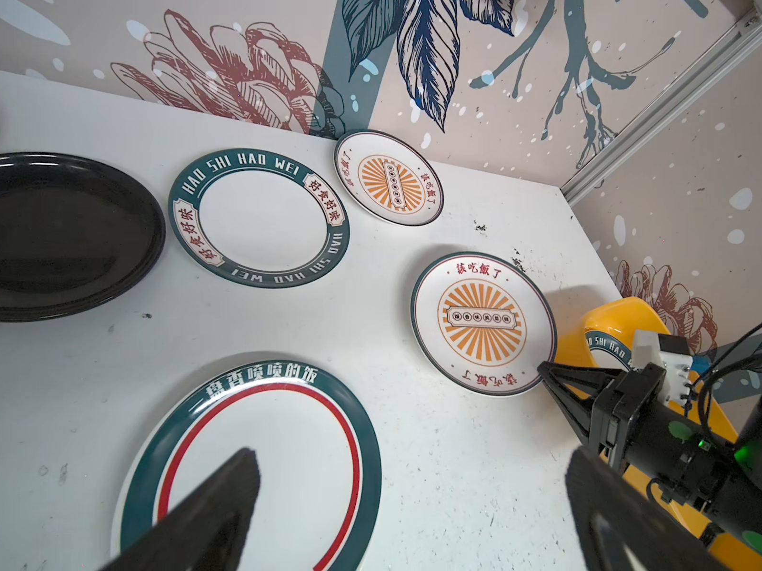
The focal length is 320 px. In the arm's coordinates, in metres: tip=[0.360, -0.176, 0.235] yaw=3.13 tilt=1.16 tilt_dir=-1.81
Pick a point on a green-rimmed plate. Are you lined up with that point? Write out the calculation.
Green-rimmed plate: at (278, 407)
Going straight down, the gripper lands at: (281, 508)
Gap right in the picture ≈ -0.019 m
Gap up in the picture ≈ 0.069 m
Picture right, in the arm's axes = (cos(yaw), sin(yaw)) = (cos(3.13), sin(3.13)) = (-1.000, 0.012)
Picture up, in the arm's axes = (-sin(yaw), cos(yaw)) = (-0.012, -1.000)
Move = gap right · picture right + gap up · picture up = -0.019 · (-1.000, 0.012) + 0.069 · (-0.012, -1.000) = (0.018, -0.069) m
Goal = tip + move = (0.360, -0.176) + (0.018, -0.069) = (0.378, -0.245) m
Distance to move = √(0.018² + (-0.069)²) = 0.071 m
Lined up (within 0.02 m)? 0.071 ≥ 0.02, so no
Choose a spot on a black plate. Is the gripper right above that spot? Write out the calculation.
Black plate: at (59, 224)
Going straight down, the gripper lands at: (281, 508)
Gap right in the picture ≈ -0.217 m
Gap up in the picture ≈ 0.176 m
Picture right, in the arm's axes = (cos(yaw), sin(yaw)) = (cos(3.13), sin(3.13)) = (-1.000, 0.012)
Picture up, in the arm's axes = (-sin(yaw), cos(yaw)) = (-0.012, -1.000)
Move = gap right · picture right + gap up · picture up = -0.217 · (-1.000, 0.012) + 0.176 · (-0.012, -1.000) = (0.215, -0.179) m
Goal = tip + move = (0.360, -0.176) + (0.215, -0.179) = (0.575, -0.355) m
Distance to move = √(0.215² + (-0.179)²) = 0.280 m
Lined up (within 0.02 m)? 0.280 ≥ 0.02, so no
